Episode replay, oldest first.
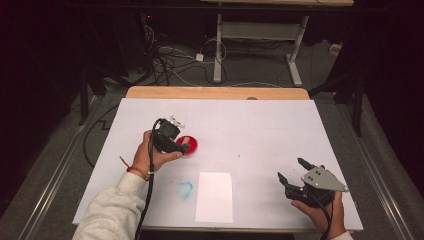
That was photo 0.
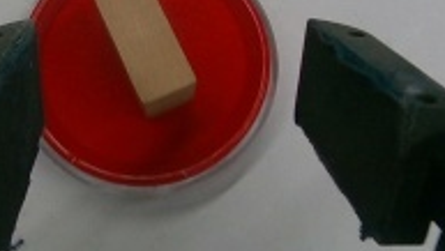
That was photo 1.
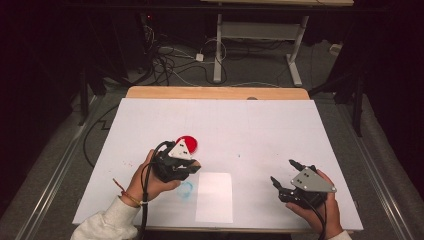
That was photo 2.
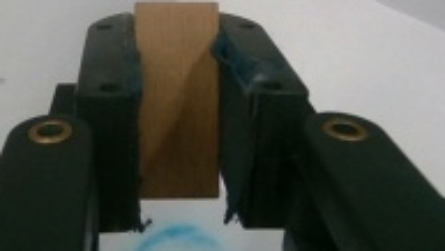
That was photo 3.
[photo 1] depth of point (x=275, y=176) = 0.16 meters
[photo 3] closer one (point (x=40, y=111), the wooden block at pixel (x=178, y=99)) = the wooden block at pixel (x=178, y=99)
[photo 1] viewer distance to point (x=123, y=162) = 0.14 meters
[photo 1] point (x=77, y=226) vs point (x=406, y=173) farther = point (x=77, y=226)
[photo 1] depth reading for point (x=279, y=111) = 0.16 meters
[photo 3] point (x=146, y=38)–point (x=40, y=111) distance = 0.11 meters
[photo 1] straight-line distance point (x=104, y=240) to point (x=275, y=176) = 0.06 meters
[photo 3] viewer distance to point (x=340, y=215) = 0.07 meters
